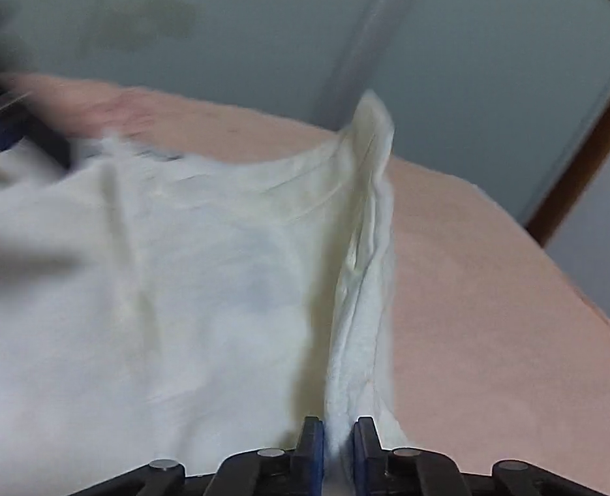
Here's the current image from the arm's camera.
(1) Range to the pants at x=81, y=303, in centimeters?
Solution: 20.6 cm.
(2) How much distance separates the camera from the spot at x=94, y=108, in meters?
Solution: 0.386 m.
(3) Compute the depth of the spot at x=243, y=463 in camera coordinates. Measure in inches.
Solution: 3.6 in.
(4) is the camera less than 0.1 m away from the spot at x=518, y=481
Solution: Yes.
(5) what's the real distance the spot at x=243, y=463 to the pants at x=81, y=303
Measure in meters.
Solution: 0.148 m.
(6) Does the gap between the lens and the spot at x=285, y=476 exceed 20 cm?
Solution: No.
